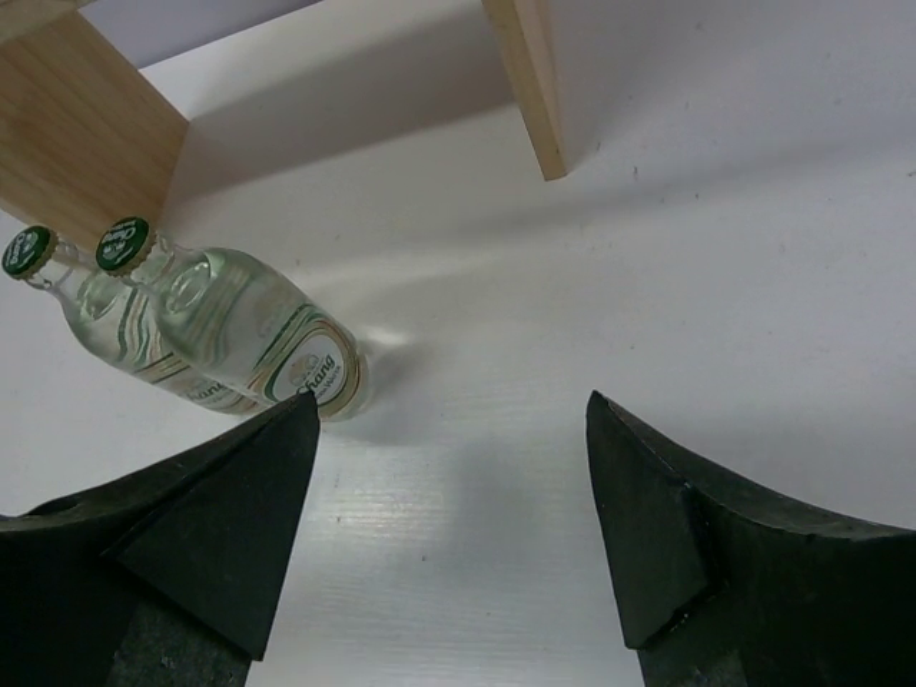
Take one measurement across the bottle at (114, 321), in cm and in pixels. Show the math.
Real span ≈ 13.6 cm
Opposite edges: (20, 232), (204, 407)
Span in pixels = √((204 − 20)² + (407 − 232)²) = 254 px
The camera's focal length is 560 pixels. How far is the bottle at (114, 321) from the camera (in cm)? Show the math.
Depth = focal length × real span / span in pixels = 560 × 13.6 / 254 = 30.0 cm
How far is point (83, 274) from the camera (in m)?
0.271
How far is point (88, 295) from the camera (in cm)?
27.7
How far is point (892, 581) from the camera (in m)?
0.045
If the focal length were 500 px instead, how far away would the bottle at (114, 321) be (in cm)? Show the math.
Depth = focal length × real span / span in pixels = 500 × 13.6 / 254 = 26.8 cm
